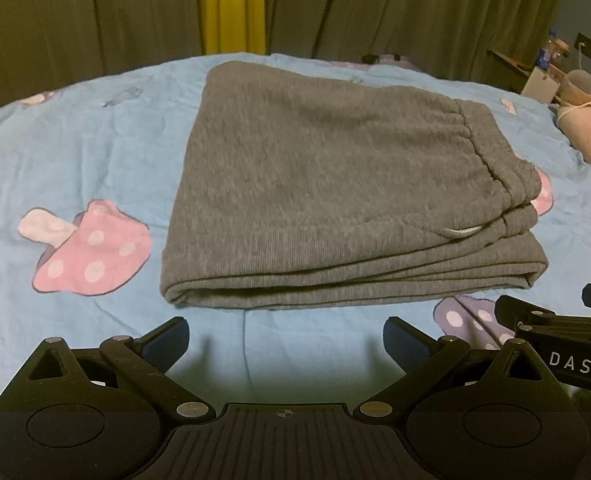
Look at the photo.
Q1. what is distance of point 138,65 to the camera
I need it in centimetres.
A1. 98.1 cm.

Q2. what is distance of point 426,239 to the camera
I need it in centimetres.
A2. 19.9 cm.

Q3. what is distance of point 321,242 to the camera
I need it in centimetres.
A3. 19.1 cm.

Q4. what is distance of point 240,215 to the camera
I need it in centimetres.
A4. 21.5 cm.

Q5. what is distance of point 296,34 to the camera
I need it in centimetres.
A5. 103.4 cm.

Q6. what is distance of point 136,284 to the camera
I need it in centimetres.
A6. 21.3 cm.

